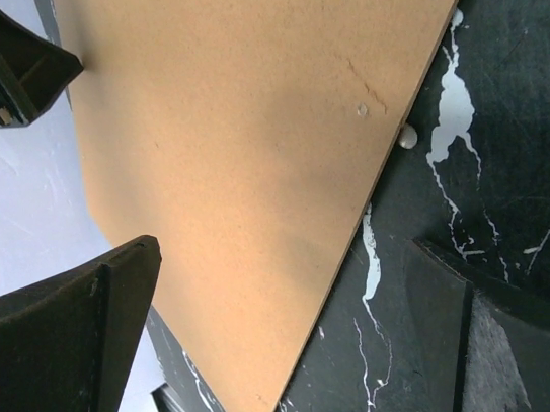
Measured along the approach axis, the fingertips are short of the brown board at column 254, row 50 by 7.6 cm.
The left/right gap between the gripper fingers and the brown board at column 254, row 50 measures 1.0 cm left.
